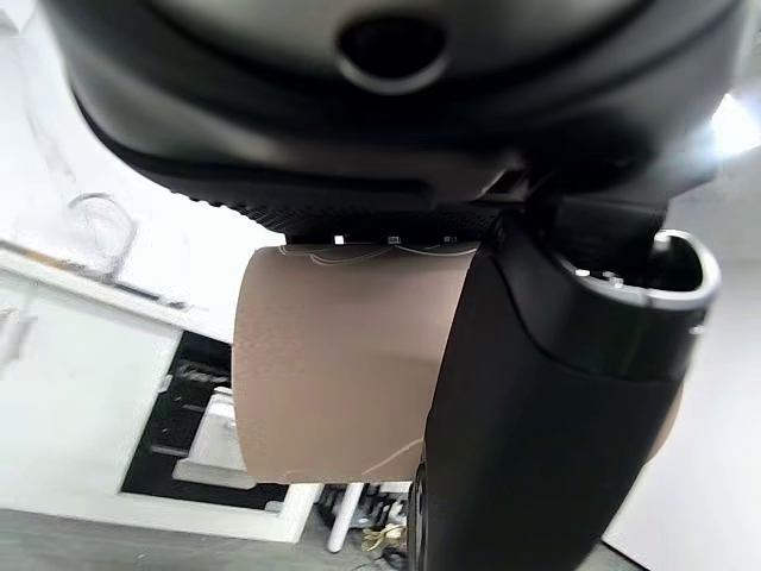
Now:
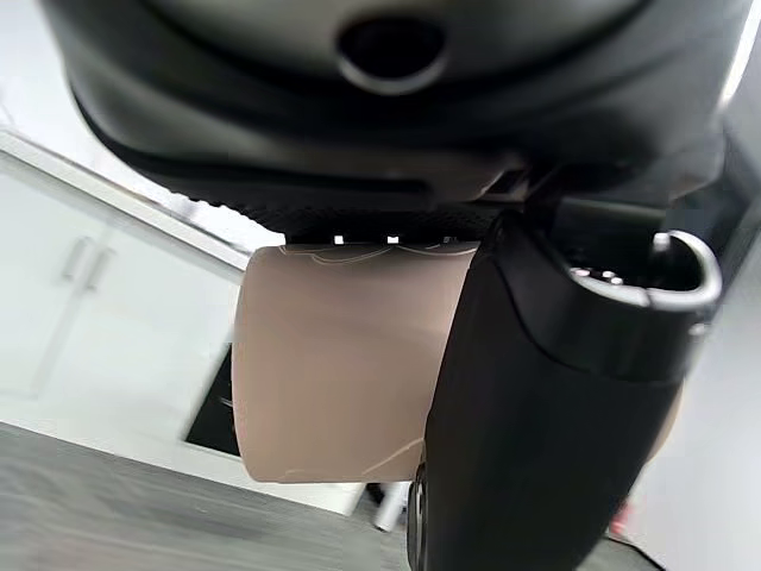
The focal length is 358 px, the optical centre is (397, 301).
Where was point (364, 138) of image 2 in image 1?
on the gripper
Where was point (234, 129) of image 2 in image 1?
on the gripper
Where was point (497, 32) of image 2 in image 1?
on the gripper
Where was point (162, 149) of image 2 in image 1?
on the gripper
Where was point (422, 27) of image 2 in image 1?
on the gripper
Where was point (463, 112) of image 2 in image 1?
on the gripper
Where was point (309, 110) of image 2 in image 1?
on the gripper
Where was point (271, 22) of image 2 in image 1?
on the gripper
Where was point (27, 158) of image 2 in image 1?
out of view
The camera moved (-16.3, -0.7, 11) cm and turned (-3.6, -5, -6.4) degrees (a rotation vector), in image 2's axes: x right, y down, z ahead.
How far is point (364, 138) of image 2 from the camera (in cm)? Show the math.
In image 1: it moves with the camera, so can't triangulate
Depth by eye ≈ 4.9 cm
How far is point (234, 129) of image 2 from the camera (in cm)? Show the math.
In image 1: it moves with the camera, so can't triangulate
Depth by eye ≈ 4.9 cm
